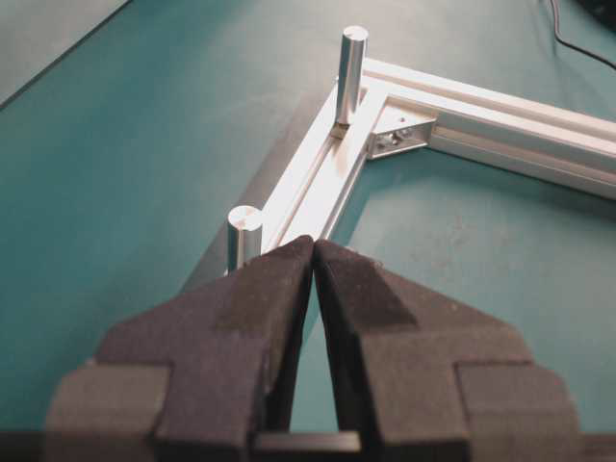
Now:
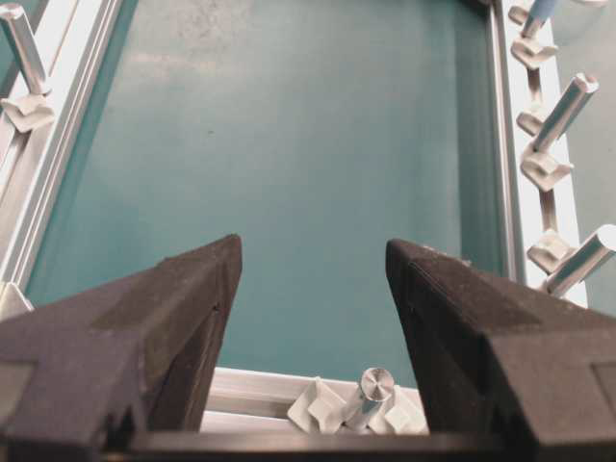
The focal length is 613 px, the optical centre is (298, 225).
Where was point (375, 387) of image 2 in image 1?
out of view
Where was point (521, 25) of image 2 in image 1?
out of view
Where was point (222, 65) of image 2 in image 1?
hidden
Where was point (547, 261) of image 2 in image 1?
out of view
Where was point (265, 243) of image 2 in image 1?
out of view
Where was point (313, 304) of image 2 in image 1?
out of view
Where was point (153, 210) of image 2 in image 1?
out of view
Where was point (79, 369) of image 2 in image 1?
on the gripper
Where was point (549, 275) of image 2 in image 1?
out of view
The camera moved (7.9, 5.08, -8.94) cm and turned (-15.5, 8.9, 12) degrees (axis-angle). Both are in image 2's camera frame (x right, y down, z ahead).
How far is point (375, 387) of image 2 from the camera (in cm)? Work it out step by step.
Match in image 1: out of view, so can't triangulate
Depth by eye ≈ 21.3 cm
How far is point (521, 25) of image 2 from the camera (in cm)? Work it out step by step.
Match in image 1: out of view, so can't triangulate
Depth by eye ≈ 37.5 cm
